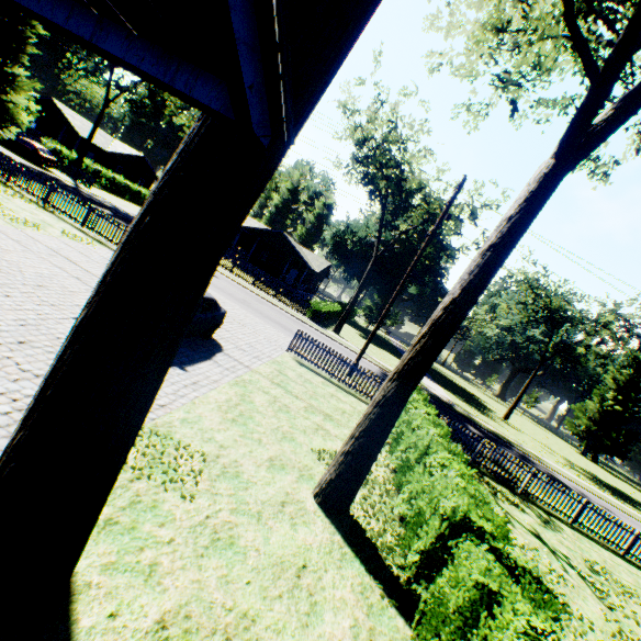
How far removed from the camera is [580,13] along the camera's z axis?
5.59m

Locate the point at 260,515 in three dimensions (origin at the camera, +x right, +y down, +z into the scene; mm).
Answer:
(-986, 3257, 5901)

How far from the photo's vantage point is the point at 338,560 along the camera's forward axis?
5.87 metres

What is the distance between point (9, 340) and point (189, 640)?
242 inches

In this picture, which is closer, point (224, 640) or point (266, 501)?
point (224, 640)

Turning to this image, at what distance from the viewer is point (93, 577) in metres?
3.77

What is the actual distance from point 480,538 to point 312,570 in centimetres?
261

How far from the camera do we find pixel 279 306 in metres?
29.9

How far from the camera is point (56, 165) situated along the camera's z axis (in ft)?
109

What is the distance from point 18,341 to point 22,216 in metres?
11.3

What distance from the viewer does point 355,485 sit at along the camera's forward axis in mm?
6881

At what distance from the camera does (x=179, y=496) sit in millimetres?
5372

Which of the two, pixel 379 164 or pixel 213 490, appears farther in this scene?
pixel 379 164

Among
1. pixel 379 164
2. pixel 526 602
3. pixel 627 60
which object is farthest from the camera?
pixel 379 164

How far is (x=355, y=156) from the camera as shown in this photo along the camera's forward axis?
33.9m

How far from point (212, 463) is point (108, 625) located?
3053 millimetres

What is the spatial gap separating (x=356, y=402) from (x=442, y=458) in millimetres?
7192

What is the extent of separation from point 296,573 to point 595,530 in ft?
56.7

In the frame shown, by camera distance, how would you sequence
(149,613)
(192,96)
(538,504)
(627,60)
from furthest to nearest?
(538,504) → (627,60) → (149,613) → (192,96)

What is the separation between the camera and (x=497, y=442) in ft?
83.1

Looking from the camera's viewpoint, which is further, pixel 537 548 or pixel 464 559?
pixel 537 548

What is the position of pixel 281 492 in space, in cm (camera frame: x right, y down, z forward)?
(-73, 330, 677)

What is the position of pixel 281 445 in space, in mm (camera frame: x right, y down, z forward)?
(-915, 2991, 8454)
